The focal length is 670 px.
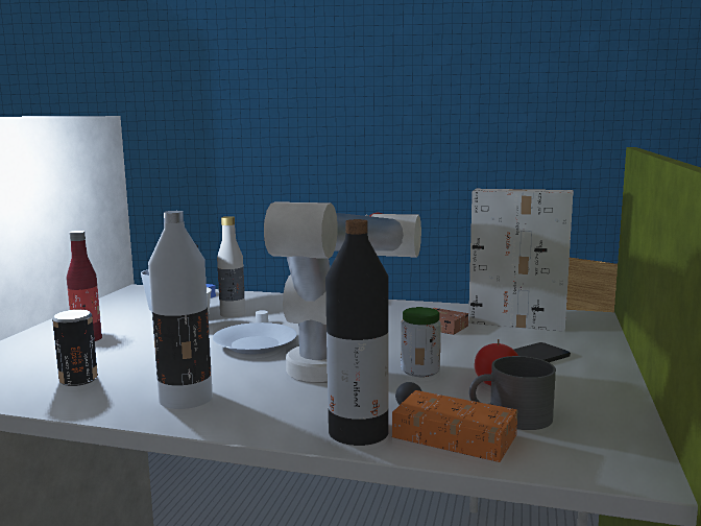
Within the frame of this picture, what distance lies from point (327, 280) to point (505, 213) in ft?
2.054

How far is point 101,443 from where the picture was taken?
1.003 m

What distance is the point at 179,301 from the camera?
102.6 centimetres

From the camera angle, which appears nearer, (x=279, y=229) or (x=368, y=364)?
(x=368, y=364)

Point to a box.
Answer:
(520,258)

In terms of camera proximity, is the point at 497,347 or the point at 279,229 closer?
the point at 279,229

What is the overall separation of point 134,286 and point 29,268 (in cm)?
39.8

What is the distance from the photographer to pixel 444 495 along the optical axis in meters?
2.454

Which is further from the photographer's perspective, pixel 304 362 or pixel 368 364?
pixel 304 362

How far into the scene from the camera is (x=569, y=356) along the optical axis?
1285mm

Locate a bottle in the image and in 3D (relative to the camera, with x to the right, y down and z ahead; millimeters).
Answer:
[82, 282], at (-549, 40, 1356)

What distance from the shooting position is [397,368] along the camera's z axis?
4.036 ft

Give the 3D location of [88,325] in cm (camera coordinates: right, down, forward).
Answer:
(-45.7, 10.8, 115.1)

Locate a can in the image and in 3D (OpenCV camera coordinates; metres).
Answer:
(75, 348), at (-0.474, 0.147, 1.139)

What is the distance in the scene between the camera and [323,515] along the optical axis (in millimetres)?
2328

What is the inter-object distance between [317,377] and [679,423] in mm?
551

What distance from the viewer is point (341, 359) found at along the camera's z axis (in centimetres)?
92.3

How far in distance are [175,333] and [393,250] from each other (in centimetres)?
53.5

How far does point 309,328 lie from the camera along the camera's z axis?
46.00 inches

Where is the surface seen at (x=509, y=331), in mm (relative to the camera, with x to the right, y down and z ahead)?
(336, 145, 1440)
